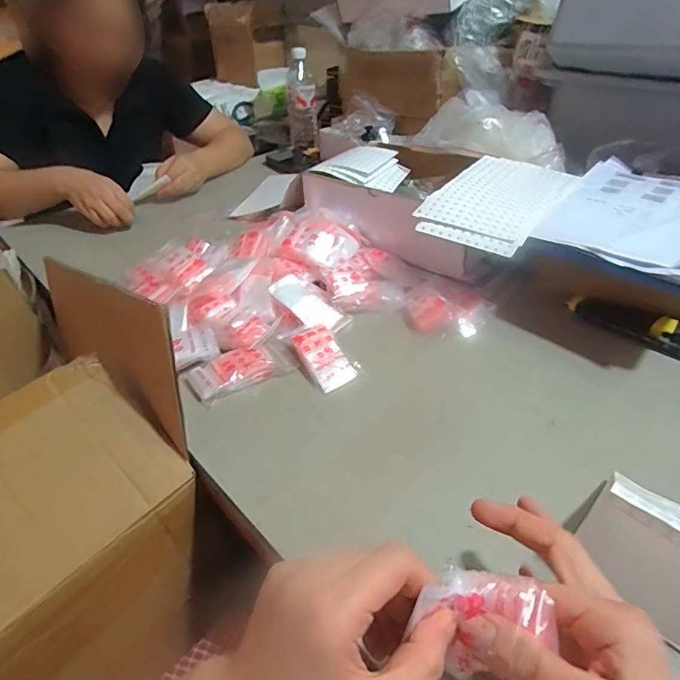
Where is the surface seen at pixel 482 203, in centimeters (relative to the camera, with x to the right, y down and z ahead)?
(18.1, -17.3, 60.0)

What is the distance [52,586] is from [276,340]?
1.006 ft

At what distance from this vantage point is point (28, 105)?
914mm

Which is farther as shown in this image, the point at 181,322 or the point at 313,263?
the point at 313,263

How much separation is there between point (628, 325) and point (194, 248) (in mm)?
585

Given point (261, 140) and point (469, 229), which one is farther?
point (261, 140)

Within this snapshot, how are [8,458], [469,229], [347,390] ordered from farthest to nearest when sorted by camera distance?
[469,229], [347,390], [8,458]

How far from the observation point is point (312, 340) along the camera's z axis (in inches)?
21.40

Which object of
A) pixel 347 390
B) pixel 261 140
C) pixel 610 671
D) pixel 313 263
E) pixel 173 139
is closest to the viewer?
pixel 610 671

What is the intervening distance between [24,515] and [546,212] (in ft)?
2.070

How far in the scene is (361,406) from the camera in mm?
494

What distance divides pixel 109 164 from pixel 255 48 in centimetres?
63.5

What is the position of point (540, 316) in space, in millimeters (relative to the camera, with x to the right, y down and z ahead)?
(262, -30, 622)

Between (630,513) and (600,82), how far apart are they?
0.698m

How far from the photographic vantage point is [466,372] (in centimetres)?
52.6

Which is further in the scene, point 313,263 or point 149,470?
point 313,263

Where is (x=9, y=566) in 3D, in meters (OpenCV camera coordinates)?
(-0.262, 0.179, 0.375)

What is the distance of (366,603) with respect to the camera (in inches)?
8.53

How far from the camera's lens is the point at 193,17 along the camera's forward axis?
2.256 meters

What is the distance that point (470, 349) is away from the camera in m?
0.551

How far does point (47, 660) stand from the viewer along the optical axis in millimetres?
386

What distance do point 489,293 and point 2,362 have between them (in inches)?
25.64

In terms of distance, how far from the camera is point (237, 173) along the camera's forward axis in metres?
1.055
